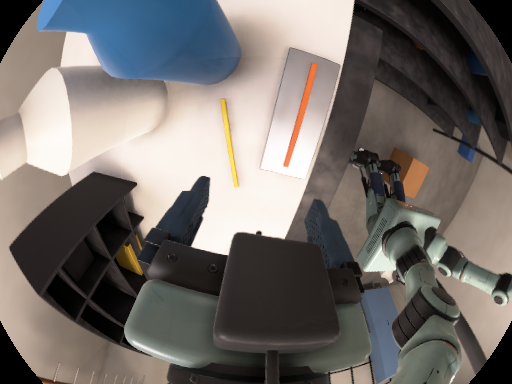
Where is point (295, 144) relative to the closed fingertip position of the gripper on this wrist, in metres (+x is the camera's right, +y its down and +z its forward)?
(0.056, -0.080, 0.093)

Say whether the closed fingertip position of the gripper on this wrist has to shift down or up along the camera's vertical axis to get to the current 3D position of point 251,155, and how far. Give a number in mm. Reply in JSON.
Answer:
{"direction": "up", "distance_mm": 67}

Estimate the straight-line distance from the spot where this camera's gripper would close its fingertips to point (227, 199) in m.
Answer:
0.17

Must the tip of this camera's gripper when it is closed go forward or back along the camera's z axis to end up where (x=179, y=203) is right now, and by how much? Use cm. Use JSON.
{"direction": "back", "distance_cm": 5.0}

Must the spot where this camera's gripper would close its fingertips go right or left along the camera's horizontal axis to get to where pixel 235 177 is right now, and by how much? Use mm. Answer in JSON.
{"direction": "left", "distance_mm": 38}

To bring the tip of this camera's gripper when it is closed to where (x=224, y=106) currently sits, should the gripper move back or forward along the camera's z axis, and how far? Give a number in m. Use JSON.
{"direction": "forward", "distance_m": 0.071}

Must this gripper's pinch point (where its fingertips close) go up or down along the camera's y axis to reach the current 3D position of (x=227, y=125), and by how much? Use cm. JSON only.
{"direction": "up", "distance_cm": 10.8}

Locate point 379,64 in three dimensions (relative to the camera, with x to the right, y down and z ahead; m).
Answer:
(0.714, -0.737, 0.619)

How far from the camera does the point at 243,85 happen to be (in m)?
0.22

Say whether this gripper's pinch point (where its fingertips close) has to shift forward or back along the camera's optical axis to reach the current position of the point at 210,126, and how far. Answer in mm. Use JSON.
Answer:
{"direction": "forward", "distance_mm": 95}

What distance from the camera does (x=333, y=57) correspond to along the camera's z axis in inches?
7.24

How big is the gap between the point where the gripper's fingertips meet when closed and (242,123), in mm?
147

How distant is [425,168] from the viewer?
0.89 meters

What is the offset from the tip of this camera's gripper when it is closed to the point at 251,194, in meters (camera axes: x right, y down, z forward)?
(-0.012, -0.003, 0.154)

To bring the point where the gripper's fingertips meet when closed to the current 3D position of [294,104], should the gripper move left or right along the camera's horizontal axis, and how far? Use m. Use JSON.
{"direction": "right", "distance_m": 0.052}

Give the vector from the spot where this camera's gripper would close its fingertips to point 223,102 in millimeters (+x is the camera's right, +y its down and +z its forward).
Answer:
(-52, -139, 68)

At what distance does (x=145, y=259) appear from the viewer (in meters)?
0.07

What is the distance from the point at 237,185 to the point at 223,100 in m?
0.14

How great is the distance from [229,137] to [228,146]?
0.01 metres
